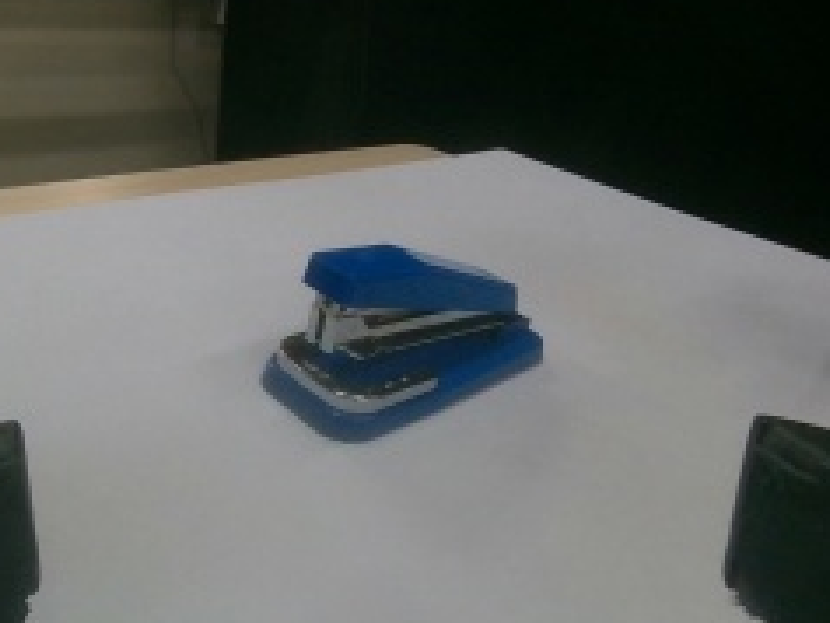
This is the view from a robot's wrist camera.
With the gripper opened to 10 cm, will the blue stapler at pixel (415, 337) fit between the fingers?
yep
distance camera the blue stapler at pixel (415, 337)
30.6 cm
